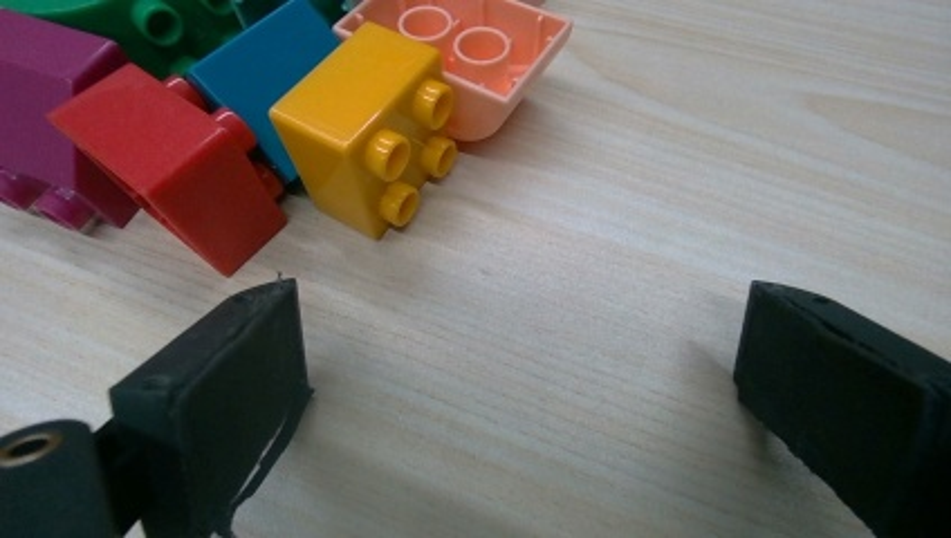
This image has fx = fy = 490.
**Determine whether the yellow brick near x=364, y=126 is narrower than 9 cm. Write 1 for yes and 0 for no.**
1

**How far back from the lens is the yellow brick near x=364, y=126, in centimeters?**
approx. 8.9 cm

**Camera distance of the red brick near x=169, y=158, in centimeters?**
approx. 8.7 cm

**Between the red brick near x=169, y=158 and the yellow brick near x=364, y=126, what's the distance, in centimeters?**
approx. 3.5 cm

